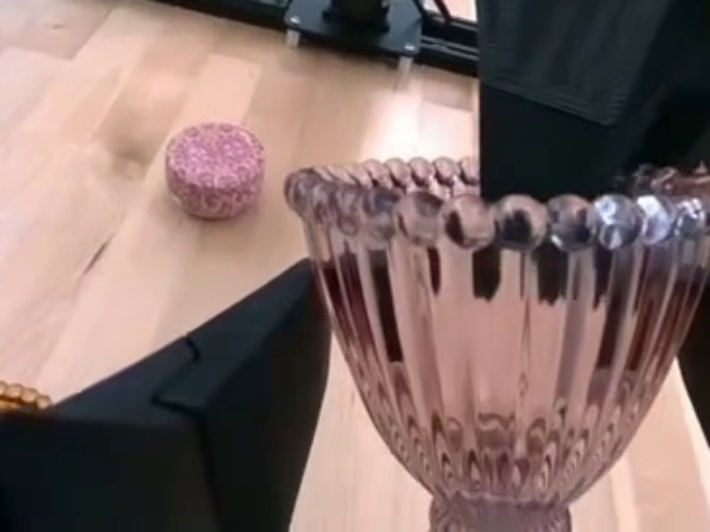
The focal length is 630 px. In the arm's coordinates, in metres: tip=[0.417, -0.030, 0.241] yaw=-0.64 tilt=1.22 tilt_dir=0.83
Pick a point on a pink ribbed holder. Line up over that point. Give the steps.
Pink ribbed holder: at (509, 318)
Where the gripper would land: below the picture
Offset right in the picture ≈ -0.008 m
Offset up in the picture ≈ -0.022 m (as if seen from straight overhead; perspective puts the point's pixel above the landing spot)
Picture right, in the arm's axes = (cos(yaw), sin(yaw)) = (cos(-0.64), sin(-0.64)) = (0.802, -0.597)
Picture up, in the arm's axes = (-sin(yaw), cos(yaw)) = (0.597, 0.802)
Move = offset right × picture right + offset up × picture up = -0.008 × (0.802, -0.597) + (-0.022) × (0.597, 0.802) = (-0.020, -0.013) m
Target = tip + move = (0.417, -0.030) + (-0.020, -0.013) = (0.397, -0.043) m
Length of the move = √((-0.020)² + (-0.013)²) = 0.024 m
Lined up to begin with (within 0.02 m)? 0.024 ≥ 0.02, so no
